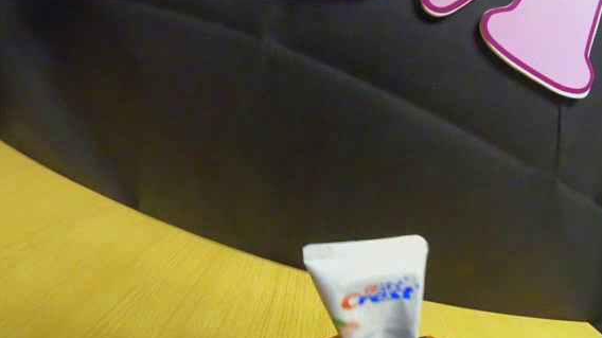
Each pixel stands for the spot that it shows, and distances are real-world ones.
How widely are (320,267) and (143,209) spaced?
0.39m

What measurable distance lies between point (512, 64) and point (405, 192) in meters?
0.18

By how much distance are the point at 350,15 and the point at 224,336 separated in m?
0.33

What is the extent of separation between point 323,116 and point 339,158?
0.164 ft

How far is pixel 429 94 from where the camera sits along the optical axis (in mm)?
285

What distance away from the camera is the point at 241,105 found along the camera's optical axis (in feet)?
1.05

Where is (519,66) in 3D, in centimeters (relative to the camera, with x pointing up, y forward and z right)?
(11.6, 25.7, 19.8)

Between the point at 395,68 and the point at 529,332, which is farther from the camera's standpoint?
the point at 529,332

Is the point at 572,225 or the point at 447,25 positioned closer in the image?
the point at 447,25

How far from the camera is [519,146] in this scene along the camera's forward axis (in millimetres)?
288

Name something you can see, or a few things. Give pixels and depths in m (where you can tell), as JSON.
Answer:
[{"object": "toothpaste tube", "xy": [373, 310], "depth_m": 0.101}, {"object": "desktop", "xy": [60, 279]}]

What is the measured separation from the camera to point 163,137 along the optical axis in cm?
35.3

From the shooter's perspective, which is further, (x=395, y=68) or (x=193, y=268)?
(x=193, y=268)

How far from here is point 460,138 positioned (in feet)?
0.97

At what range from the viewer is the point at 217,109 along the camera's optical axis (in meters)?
0.33

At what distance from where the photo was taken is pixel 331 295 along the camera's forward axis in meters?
0.10

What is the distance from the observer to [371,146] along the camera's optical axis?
0.32 metres

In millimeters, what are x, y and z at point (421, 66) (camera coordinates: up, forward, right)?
(106, 276, 102)
